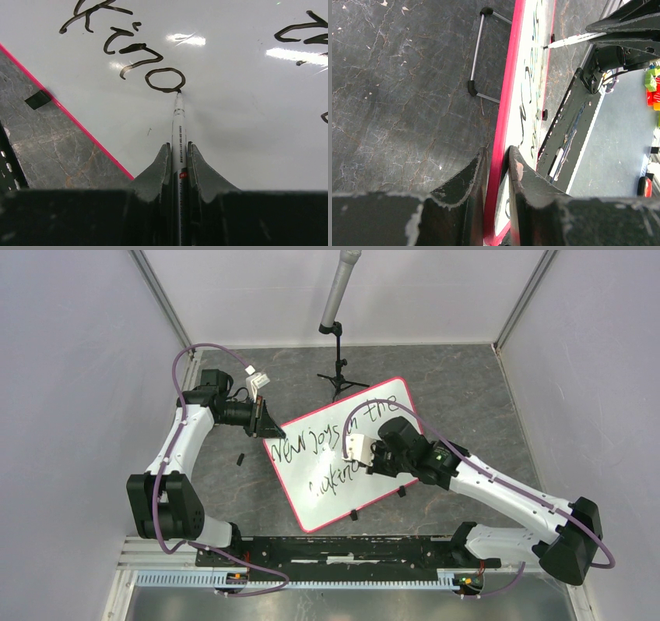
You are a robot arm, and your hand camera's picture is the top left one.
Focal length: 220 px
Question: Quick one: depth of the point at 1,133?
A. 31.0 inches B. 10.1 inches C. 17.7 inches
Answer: B. 10.1 inches

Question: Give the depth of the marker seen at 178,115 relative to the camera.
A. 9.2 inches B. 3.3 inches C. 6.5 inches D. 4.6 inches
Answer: C. 6.5 inches

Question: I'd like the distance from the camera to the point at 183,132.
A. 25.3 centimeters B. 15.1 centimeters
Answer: B. 15.1 centimeters

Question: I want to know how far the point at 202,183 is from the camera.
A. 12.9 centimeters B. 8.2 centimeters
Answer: B. 8.2 centimeters

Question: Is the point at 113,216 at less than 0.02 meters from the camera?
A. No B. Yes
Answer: A. No

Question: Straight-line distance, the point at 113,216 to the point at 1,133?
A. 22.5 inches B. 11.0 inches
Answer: B. 11.0 inches

